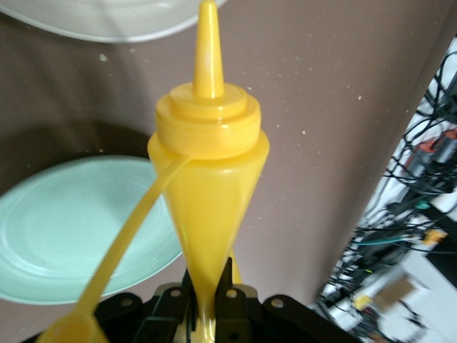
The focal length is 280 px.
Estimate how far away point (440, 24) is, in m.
0.34
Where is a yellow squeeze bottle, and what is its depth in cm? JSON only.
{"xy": [207, 119], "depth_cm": 9.3}
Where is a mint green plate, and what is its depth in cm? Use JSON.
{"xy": [62, 217], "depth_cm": 25.0}
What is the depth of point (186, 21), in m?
0.17
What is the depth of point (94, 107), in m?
0.20
